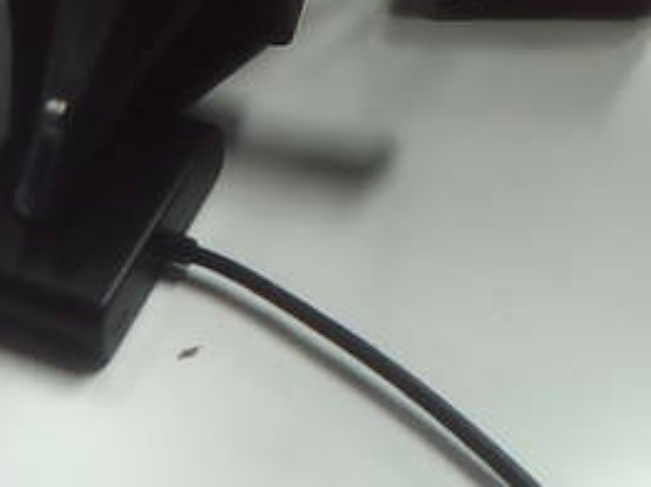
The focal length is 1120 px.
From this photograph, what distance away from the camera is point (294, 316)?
27.2 cm

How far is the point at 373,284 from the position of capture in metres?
0.285

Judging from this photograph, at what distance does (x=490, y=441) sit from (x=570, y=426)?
0.81 inches

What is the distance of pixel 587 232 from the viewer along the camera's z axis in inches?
11.82

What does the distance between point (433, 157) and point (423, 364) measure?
67mm

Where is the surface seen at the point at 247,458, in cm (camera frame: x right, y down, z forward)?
(-1.7, 4.9, 25.2)

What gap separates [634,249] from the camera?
0.298 m

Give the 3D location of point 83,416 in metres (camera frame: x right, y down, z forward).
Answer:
(-0.056, 0.040, 0.256)

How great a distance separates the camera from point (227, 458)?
0.826 feet

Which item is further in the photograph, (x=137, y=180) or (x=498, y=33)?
(x=498, y=33)

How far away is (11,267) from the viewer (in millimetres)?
249

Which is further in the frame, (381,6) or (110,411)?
(381,6)

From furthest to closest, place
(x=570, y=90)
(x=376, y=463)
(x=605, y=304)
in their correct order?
(x=570, y=90), (x=605, y=304), (x=376, y=463)

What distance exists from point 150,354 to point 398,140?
3.77 inches

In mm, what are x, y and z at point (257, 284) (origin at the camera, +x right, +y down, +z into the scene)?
(-17, 10, 275)

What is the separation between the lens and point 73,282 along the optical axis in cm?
24.7

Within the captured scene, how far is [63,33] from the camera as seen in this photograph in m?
0.245

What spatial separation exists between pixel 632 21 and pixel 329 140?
104 millimetres

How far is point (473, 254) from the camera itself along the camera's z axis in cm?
29.3

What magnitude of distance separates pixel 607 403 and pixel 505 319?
0.031 metres

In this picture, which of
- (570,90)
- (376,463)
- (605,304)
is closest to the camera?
(376,463)

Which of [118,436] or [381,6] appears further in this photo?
[381,6]
